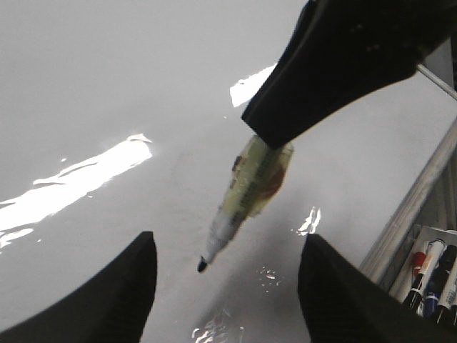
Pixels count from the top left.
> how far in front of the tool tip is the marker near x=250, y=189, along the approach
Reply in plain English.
Moving straight along its axis, the tool tip reaches the level of the marker near x=250, y=189 after 7.0 cm.
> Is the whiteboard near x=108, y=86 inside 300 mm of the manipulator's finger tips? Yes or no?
yes
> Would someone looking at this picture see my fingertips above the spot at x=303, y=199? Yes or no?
No.
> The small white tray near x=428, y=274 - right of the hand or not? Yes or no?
yes
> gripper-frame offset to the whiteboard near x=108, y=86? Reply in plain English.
In the tool frame, the offset from the fingertips to the whiteboard near x=108, y=86 is 9.8 cm left, 2.4 cm up and 20.1 cm forward.
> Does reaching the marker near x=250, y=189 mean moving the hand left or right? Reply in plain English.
Relative to the end effector, the marker near x=250, y=189 falls on the right.
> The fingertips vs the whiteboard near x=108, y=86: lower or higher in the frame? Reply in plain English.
The fingertips are lower in the frame.
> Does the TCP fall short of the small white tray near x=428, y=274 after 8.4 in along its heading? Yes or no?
yes
